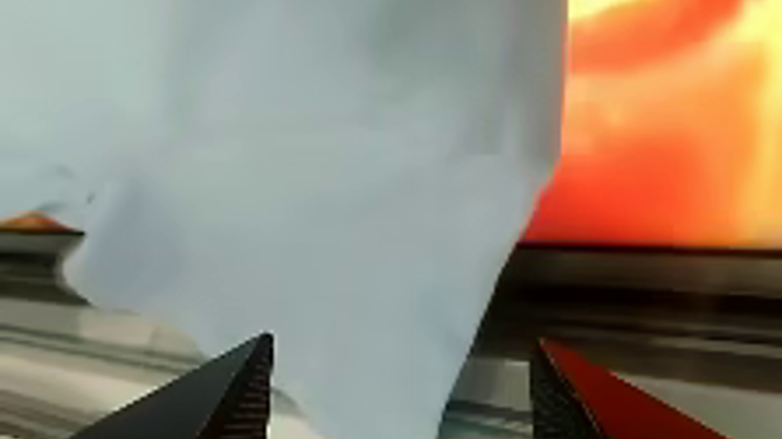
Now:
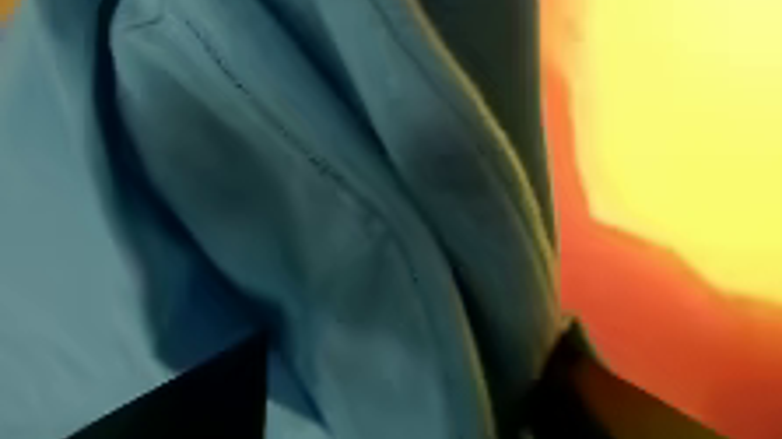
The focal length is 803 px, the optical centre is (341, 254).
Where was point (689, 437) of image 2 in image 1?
on the gripper
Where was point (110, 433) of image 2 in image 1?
on the gripper
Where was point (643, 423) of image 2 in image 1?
on the gripper
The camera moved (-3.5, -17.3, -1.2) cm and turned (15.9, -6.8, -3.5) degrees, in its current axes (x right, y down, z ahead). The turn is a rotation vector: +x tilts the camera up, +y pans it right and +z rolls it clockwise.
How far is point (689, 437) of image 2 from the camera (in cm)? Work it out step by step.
Same point in image 1: it moves with the camera, so can't triangulate
Depth ≈ 12.4 cm
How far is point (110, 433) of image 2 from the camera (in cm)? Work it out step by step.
Same point in image 1: it moves with the camera, so can't triangulate
Depth ≈ 12.4 cm
